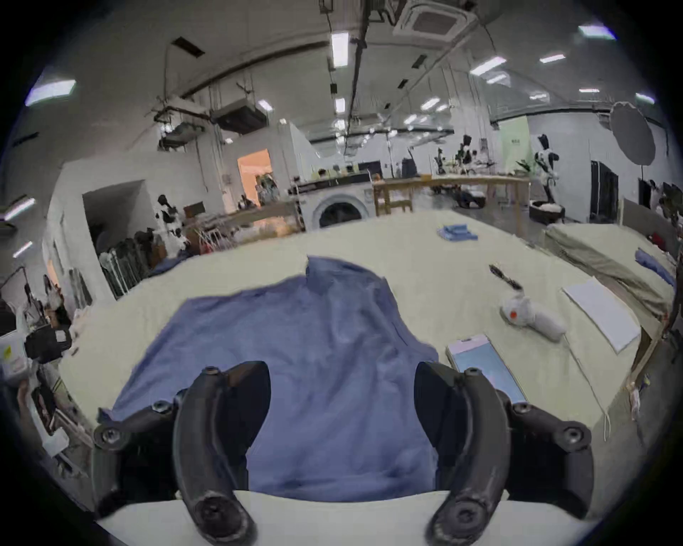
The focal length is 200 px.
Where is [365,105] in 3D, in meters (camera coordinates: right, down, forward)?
(0.949, -6.632, 6.161)

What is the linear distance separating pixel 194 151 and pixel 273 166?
9.019ft

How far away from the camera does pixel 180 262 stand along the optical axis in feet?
3.596

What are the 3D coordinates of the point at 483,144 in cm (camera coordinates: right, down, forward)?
(439.8, -397.5, 439.7)

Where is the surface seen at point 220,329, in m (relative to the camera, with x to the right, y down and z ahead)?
(-0.283, 0.132, 0.408)

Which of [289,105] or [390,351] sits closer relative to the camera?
[390,351]

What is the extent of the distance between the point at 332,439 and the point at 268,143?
7103 millimetres

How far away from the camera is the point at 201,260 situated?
41.26 inches

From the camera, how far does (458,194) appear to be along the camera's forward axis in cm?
355.7

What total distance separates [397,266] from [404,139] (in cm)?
864.2

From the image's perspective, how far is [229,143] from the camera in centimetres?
514.2

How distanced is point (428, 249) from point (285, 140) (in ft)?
21.607

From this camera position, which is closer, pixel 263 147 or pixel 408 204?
pixel 408 204

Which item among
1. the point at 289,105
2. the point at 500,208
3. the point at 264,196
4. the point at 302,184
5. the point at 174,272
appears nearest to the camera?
the point at 174,272

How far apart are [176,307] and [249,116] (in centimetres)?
598.7

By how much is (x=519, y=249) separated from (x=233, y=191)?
7262 mm

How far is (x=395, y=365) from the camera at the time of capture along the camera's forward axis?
25.7cm

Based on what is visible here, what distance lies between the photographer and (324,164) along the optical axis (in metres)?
7.315

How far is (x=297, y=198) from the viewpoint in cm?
162.7

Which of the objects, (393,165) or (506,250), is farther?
(393,165)

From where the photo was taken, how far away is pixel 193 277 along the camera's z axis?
0.788m

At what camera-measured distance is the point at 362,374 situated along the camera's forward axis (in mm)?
268

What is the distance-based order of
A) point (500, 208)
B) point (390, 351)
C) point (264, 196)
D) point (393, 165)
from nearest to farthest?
point (390, 351) < point (264, 196) < point (500, 208) < point (393, 165)
